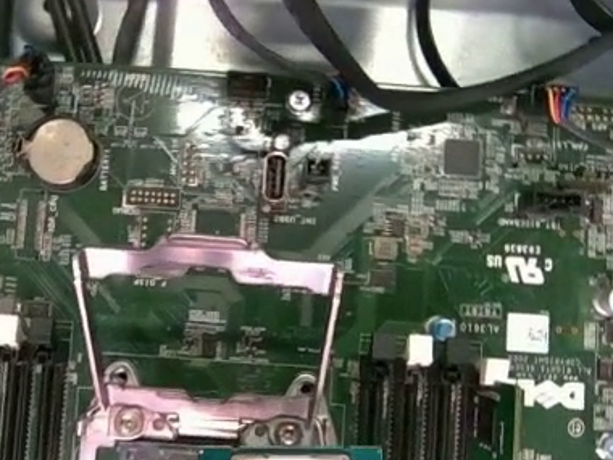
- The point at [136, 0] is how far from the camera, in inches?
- about 8.6 in
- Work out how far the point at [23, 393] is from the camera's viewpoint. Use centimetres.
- about 17.8 cm
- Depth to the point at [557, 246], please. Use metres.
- about 0.204 m
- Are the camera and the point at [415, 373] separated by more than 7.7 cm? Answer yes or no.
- yes
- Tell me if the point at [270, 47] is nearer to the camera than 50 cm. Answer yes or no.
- yes
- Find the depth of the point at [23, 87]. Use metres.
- about 0.184 m
